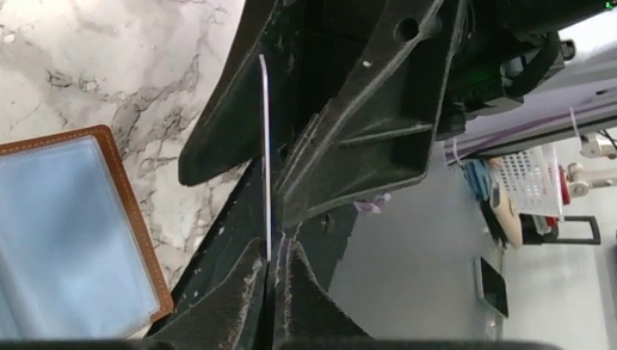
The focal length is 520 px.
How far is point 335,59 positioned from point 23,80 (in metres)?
0.147

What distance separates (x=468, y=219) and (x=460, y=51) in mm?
598

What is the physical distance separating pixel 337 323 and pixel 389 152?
136 millimetres

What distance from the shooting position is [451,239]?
0.731 metres

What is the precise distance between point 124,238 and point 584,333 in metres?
3.018

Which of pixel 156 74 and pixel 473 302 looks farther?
pixel 473 302

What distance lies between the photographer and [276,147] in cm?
22.6

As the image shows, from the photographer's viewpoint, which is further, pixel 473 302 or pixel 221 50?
pixel 473 302

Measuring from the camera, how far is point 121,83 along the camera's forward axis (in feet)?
0.956

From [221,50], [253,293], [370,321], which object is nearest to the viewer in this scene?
[253,293]

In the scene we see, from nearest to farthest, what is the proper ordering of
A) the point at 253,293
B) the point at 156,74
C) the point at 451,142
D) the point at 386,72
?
the point at 253,293 → the point at 386,72 → the point at 156,74 → the point at 451,142

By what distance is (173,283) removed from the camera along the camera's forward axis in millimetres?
291

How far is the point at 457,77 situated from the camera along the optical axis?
315mm

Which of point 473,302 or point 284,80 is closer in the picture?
point 284,80

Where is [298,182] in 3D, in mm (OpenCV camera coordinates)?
(-3, 2, 167)

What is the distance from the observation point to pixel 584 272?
284.7 centimetres

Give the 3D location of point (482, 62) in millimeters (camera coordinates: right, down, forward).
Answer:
(102, -65, 304)

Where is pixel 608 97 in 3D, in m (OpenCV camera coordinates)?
(0.395, -0.102, 0.685)

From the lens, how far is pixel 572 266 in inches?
113.55

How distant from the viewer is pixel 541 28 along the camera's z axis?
25.5 cm

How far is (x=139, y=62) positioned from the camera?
1.007 ft

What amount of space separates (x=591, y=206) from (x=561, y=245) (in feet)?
0.951

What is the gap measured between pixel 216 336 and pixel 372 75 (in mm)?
122
